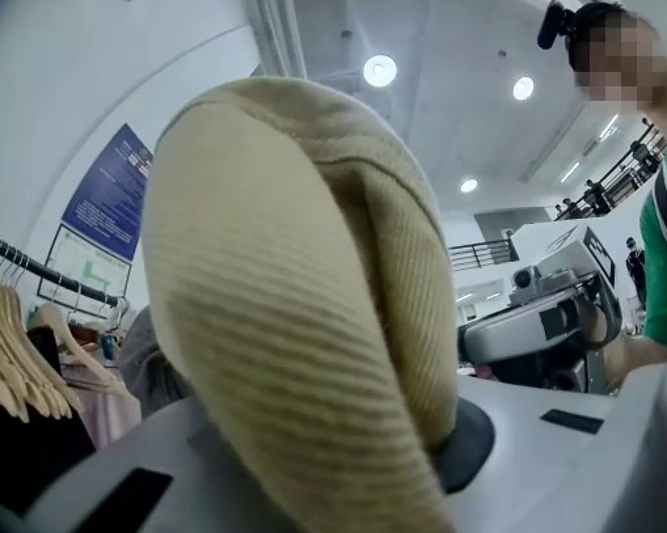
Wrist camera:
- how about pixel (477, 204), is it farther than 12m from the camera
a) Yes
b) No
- b
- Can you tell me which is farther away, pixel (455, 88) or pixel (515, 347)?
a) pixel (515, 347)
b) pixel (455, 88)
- b
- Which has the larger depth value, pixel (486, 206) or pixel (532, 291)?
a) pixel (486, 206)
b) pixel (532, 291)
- a
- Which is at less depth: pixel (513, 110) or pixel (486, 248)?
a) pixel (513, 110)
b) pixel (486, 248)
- a
